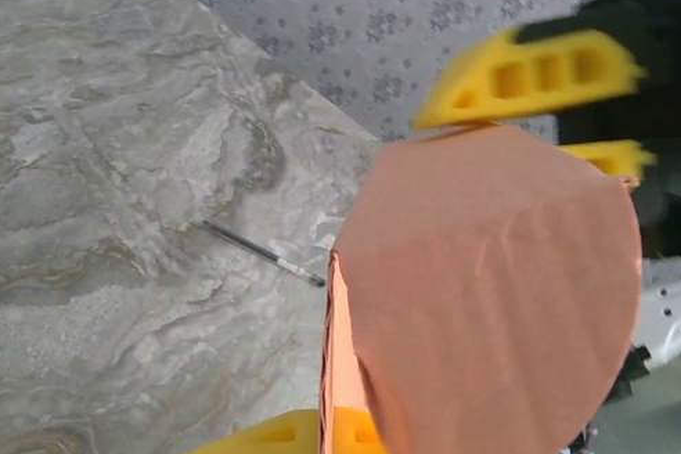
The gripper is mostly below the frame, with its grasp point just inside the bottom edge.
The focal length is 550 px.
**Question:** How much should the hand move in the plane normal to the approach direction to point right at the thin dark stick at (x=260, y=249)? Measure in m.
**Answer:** Left by 0.058 m, down by 0.163 m.

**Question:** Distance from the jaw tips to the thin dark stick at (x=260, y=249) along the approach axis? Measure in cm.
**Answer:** 39.2 cm.

